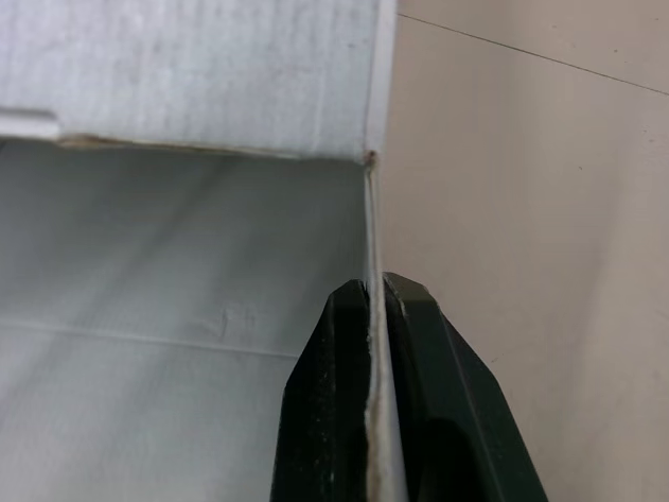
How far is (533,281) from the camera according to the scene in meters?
0.125

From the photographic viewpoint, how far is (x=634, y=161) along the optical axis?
149mm

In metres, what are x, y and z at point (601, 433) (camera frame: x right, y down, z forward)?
(0.067, 0.046, 0.101)

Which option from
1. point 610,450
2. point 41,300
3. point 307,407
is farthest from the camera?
point 41,300

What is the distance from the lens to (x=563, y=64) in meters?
0.179

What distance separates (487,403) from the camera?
62 millimetres

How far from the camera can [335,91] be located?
6.3 cm

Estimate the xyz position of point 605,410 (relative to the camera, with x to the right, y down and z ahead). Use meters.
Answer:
(0.070, 0.041, 0.105)

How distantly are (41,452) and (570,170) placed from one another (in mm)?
183

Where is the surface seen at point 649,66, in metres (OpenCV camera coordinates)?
(0.136, -0.080, 0.177)

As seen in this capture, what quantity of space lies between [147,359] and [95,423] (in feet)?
0.064

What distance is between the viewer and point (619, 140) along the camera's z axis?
0.507 feet

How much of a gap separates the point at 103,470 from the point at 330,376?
0.250 ft

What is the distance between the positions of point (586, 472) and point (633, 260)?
0.221 ft

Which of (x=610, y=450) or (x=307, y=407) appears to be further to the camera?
(x=610, y=450)

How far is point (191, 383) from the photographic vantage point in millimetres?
110

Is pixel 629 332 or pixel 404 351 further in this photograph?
pixel 629 332

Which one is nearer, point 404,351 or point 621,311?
point 404,351

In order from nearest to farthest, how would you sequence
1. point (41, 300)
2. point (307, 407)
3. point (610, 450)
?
point (307, 407), point (610, 450), point (41, 300)

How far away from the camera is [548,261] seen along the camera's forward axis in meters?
0.128

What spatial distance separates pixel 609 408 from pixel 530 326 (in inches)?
1.07

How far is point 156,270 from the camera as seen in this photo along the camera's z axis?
4.93 inches

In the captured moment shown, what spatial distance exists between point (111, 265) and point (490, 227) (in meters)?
0.120
